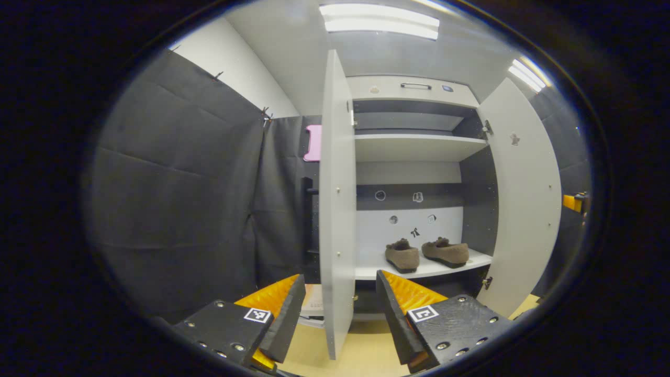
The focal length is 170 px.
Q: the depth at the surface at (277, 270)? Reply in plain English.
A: The camera depth at the surface at (277, 270) is 100.9 centimetres.
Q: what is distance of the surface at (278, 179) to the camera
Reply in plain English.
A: The estimated depth of the surface at (278, 179) from the camera is 116.2 centimetres.
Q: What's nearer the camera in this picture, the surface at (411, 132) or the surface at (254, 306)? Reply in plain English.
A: Of the surface at (411, 132) and the surface at (254, 306), nearest the camera position is the surface at (254, 306).
